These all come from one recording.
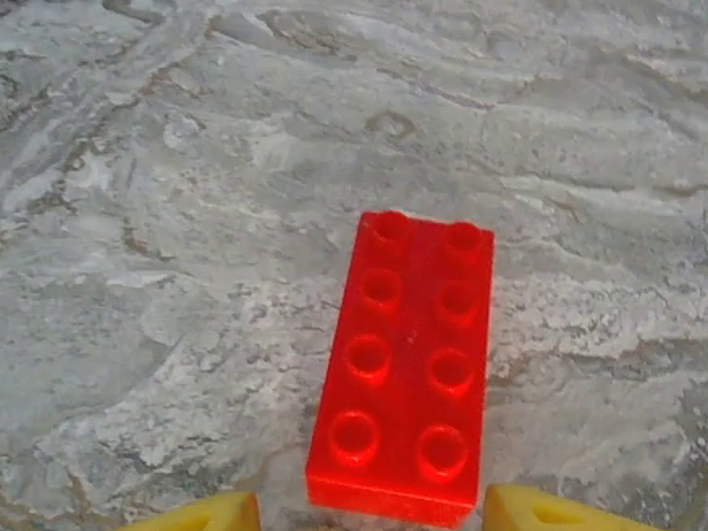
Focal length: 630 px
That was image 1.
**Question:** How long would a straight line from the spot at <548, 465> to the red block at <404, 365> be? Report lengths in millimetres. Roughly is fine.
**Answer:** The real-world distance between the spot at <548, 465> and the red block at <404, 365> is approximately 42 millimeters.

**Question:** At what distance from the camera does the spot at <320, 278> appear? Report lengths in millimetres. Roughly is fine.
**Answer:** The camera is separated from the spot at <320, 278> by 160 millimeters.

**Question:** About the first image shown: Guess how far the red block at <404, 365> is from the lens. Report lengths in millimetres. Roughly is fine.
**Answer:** The distance from the camera to the red block at <404, 365> is 122 millimeters.

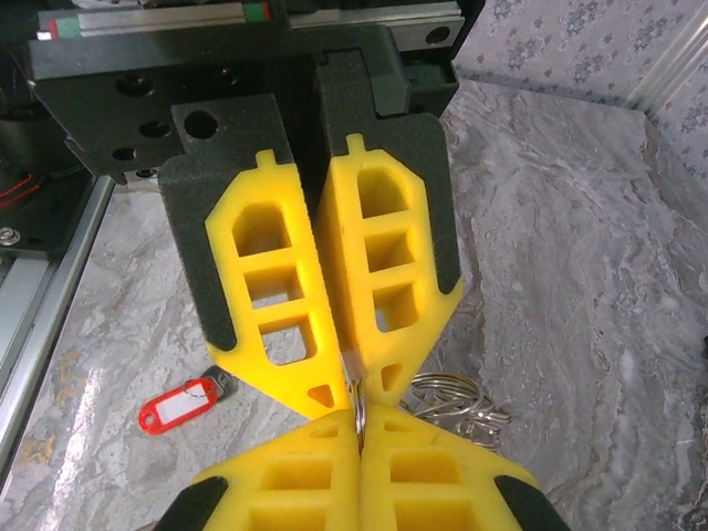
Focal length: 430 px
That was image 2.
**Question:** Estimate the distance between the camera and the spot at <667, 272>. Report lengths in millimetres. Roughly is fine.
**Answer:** From the lens, the spot at <667, 272> is about 462 millimeters away.

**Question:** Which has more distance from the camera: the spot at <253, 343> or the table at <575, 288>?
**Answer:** Seen from the camera, of the table at <575, 288> and the spot at <253, 343> the further one is the table at <575, 288>.

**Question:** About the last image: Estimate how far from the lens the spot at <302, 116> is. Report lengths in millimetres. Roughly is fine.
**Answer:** Looking through the camera, the spot at <302, 116> is about 104 millimeters away.

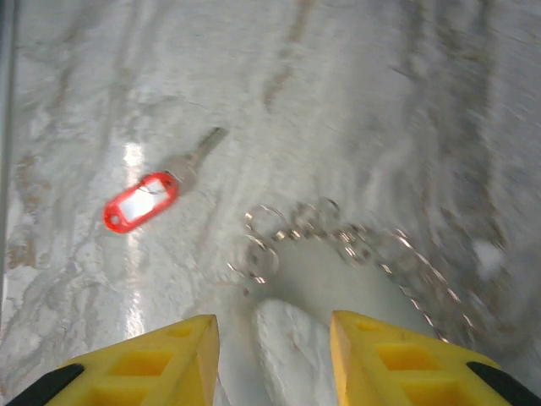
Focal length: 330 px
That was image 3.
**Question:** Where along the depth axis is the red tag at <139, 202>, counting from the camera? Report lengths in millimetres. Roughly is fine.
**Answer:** The camera sees the red tag at <139, 202> at a depth of 200 millimeters.

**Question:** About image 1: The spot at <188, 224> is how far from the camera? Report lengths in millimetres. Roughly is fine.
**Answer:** Seen from the camera, the spot at <188, 224> lies at a depth of 169 millimeters.

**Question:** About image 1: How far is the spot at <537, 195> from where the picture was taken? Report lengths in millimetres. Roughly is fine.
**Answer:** The spot at <537, 195> appears at a camera distance of 178 millimeters.

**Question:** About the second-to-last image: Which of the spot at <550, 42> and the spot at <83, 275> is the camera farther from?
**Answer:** Of the spot at <550, 42> and the spot at <83, 275>, the one with the larger depth is the spot at <550, 42>.

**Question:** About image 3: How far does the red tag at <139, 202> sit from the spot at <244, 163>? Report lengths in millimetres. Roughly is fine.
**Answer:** As the crow flies, the spot at <244, 163> to the red tag at <139, 202> is 68 millimeters.

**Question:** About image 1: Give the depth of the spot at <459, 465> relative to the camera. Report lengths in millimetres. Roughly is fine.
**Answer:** Looking through the camera, the spot at <459, 465> is about 111 millimeters away.

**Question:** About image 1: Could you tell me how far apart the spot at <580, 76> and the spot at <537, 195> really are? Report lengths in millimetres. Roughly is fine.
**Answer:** The Euclidean distance from the spot at <580, 76> to the spot at <537, 195> measures 58 millimeters.

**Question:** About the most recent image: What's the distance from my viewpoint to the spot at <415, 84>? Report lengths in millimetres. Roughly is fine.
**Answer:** Judging by eye, the spot at <415, 84> is 217 millimeters from the camera.

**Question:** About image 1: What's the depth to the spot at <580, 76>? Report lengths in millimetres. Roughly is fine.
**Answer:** Looking through the camera, the spot at <580, 76> is about 209 millimeters away.

